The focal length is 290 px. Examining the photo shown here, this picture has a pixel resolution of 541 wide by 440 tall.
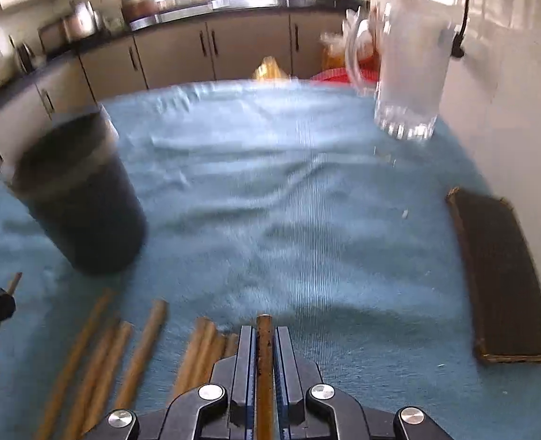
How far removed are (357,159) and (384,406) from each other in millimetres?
220

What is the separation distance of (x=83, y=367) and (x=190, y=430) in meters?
0.143

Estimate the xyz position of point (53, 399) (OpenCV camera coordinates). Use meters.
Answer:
(-0.142, 0.111, 0.123)

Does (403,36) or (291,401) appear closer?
(291,401)

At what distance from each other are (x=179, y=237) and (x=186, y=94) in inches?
11.76

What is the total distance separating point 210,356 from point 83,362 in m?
0.090

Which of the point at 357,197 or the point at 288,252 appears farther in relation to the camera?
the point at 357,197

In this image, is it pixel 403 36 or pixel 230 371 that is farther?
pixel 403 36

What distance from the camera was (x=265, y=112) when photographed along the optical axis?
351mm

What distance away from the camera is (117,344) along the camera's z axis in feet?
0.505

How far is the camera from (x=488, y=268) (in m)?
0.173

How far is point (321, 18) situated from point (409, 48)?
1.044 metres

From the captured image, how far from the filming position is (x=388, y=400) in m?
0.128

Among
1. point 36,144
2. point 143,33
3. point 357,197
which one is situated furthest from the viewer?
point 143,33

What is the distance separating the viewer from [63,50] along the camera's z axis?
1073 mm

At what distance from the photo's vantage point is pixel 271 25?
107.7cm

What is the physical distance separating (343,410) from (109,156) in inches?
7.07

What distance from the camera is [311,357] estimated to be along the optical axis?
0.150 meters

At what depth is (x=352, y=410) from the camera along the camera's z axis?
6.2 cm

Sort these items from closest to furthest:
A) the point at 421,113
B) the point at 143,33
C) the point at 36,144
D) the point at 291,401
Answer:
the point at 291,401 → the point at 36,144 → the point at 421,113 → the point at 143,33

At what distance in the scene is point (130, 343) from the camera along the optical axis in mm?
156

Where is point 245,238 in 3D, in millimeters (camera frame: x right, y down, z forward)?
(-18, 14, 211)

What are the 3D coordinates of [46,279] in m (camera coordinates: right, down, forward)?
(-0.191, 0.044, 0.191)
